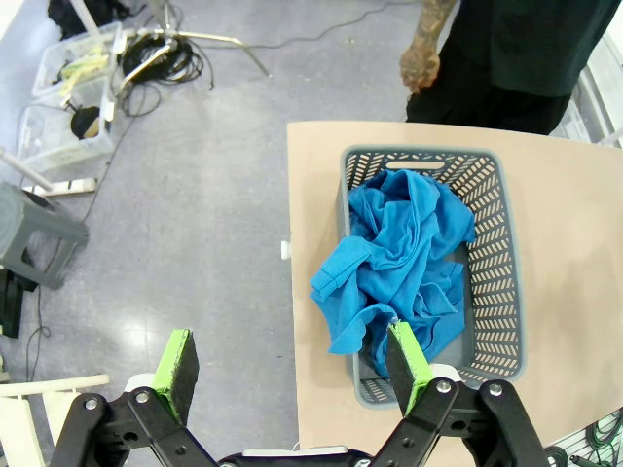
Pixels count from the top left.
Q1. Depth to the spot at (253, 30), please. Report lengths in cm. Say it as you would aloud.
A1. one hundred sixty-four centimetres

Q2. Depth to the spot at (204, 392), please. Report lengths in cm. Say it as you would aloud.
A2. one hundred twenty-three centimetres

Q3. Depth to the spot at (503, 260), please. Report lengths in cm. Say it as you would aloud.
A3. forty-two centimetres

